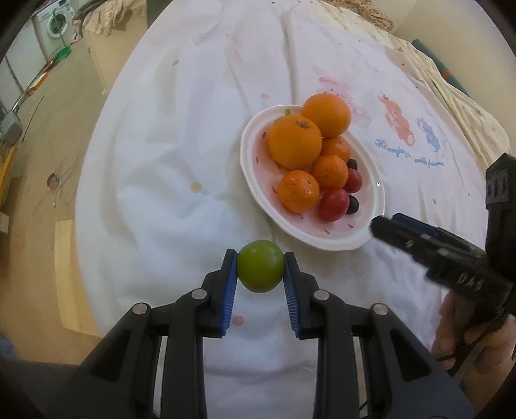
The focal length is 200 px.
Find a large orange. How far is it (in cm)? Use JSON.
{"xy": [294, 140], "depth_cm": 19.0}
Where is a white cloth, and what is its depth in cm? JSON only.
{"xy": [212, 63], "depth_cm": 23.3}
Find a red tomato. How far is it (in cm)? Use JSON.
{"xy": [334, 204], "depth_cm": 20.1}
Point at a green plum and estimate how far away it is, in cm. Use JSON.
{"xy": [260, 262], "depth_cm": 10.4}
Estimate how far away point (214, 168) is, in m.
0.190
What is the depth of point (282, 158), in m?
0.204
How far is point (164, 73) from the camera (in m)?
0.194
